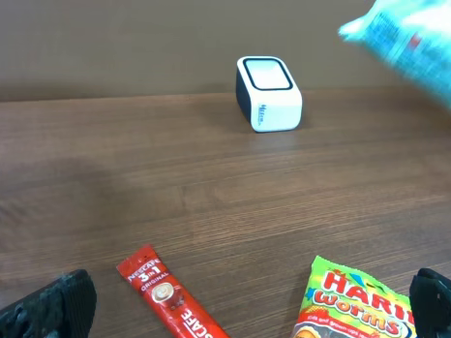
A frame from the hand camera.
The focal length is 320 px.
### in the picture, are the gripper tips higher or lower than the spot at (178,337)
Higher.

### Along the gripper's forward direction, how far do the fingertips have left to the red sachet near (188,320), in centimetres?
9.7 cm.

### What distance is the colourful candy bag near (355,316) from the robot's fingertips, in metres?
0.179 m.

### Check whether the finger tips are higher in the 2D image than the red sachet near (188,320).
Yes.

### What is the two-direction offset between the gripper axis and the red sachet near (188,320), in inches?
2.1 in to the left / 5.3 in down.

